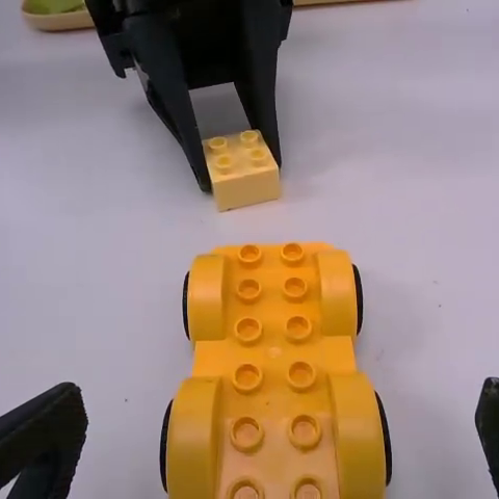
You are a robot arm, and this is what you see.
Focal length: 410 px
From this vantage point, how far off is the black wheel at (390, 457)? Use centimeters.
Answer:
11.0 centimetres
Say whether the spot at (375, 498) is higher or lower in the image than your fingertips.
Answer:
Lower
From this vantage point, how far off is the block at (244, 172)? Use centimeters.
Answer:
19.1 centimetres
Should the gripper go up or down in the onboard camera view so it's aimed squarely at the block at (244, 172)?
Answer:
Up
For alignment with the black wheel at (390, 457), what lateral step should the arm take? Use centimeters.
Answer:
3.0 centimetres right
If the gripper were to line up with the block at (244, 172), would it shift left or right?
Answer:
Left
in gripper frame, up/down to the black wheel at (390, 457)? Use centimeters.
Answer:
2.5 centimetres down
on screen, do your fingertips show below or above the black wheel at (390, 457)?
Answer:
Above
